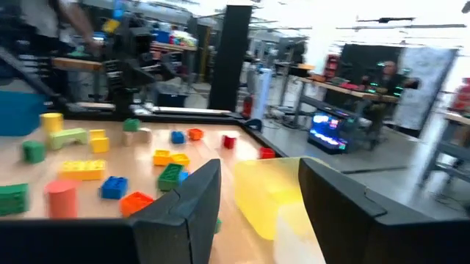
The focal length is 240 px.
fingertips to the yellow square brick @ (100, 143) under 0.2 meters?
nope
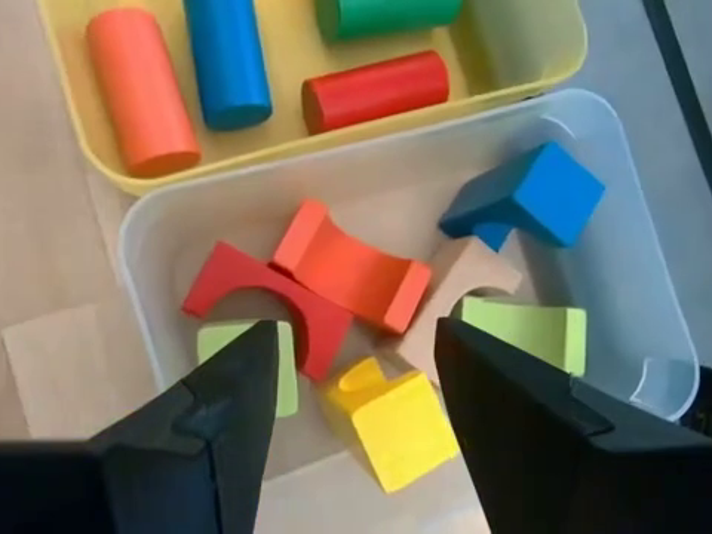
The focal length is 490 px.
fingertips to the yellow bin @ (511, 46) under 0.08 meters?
nope
